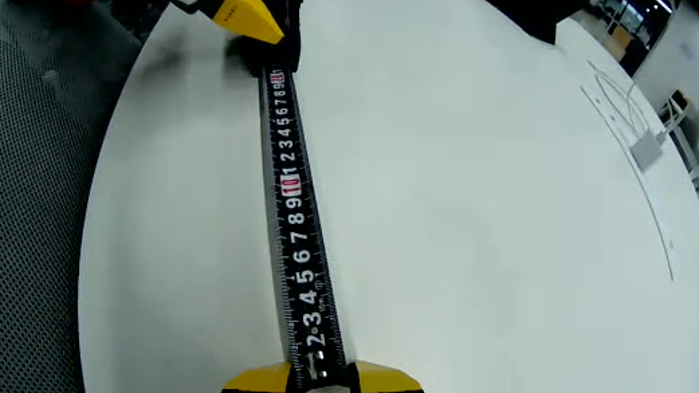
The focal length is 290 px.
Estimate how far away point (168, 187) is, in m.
0.165
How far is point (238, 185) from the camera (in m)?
0.164
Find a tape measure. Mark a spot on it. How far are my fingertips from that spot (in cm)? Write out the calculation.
Where the fingertips would meet: at (322, 360), depth ~ 12.5 cm
Tape measure: at (305, 290), depth ~ 12.7 cm
Forward = object depth - fingertip depth = 12.7 - 12.5 = 0.2 cm
Right of the fingertips ~ -0.8 cm
Down from the fingertips ~ -3.5 cm
Distance = sqrt(forward**2 + right**2 + down**2) = sqrt(0.2**2 + (-0.8)**2 + (-3.5)**2) = 3.6 cm
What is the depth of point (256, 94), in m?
0.195
